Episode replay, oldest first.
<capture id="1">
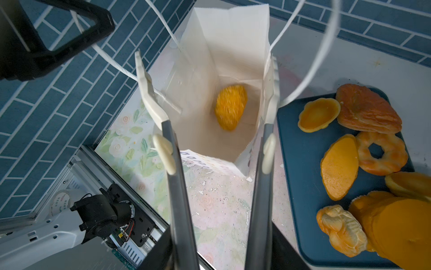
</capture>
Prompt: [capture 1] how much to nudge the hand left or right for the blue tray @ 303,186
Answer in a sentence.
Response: To be in line with the blue tray @ 303,186, the fingertips should slide 0.22m to the right.

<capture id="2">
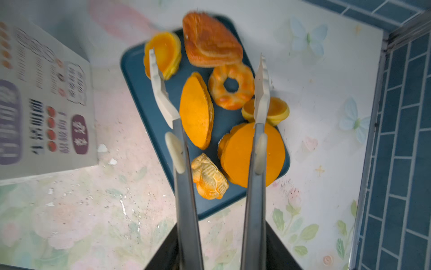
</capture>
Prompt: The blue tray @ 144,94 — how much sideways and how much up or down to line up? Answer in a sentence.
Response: To point right at the blue tray @ 144,94, I need to shift 0.16m to the left and 0.02m up.

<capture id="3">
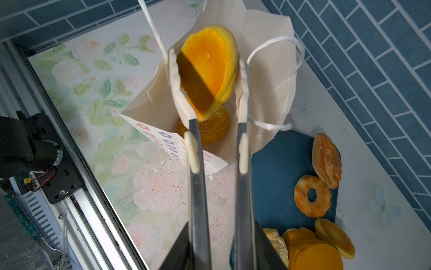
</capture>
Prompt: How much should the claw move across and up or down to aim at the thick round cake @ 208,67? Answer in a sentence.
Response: Lining up the fingers on the thick round cake @ 208,67 means moving them 0.01m to the left and 0.08m up.

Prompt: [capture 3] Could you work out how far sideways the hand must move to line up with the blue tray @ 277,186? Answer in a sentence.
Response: Relative to the jaws, the side-to-side position of the blue tray @ 277,186 is 0.17m to the right.

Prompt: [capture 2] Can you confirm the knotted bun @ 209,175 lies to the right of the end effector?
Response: no

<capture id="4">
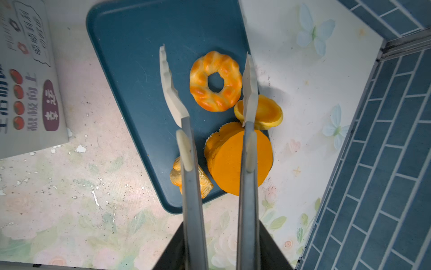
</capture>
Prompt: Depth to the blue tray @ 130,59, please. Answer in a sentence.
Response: The blue tray @ 130,59 sits 0.27m from the camera.

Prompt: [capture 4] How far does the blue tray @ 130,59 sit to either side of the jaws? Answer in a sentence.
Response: For the fingers to line up with the blue tray @ 130,59, the hand should shift 0.16m to the left.

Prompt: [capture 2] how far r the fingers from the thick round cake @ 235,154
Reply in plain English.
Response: Straight-line range from the fingertips to the thick round cake @ 235,154: 0.17m.

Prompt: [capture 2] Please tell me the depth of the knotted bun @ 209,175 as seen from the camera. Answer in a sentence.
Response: Measured from the camera, the knotted bun @ 209,175 is 0.26m away.

